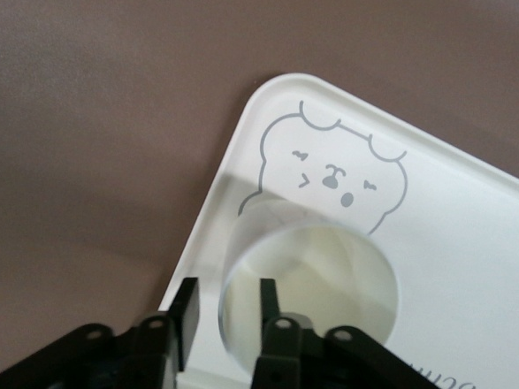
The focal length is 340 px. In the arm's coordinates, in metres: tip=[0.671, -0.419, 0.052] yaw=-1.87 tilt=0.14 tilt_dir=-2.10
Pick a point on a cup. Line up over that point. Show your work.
Cup: pixel (333, 278)
Going straight down, the gripper lands at: (227, 310)
Error right in the picture ≈ 0.062 m
Error up in the picture ≈ 0.001 m
Picture right, in the arm's axes = (cos(yaw), sin(yaw)) = (cos(-1.87), sin(-1.87)) = (-0.295, -0.956)
Picture up, in the arm's axes = (-sin(yaw), cos(yaw)) = (0.956, -0.295)
Move = error right * picture right + error up * picture up = 0.062 * (-0.295, -0.956) + 0.001 * (0.956, -0.295) = (-0.017, -0.060) m
Target = tip + move = (0.671, -0.419) + (-0.017, -0.060) = (0.654, -0.479) m
Distance to move = sqrt((-0.017)^2 + (-0.060)^2) = 0.062 m
Lined up before the move (within 0.02 m)? 0.062 >= 0.02, so no
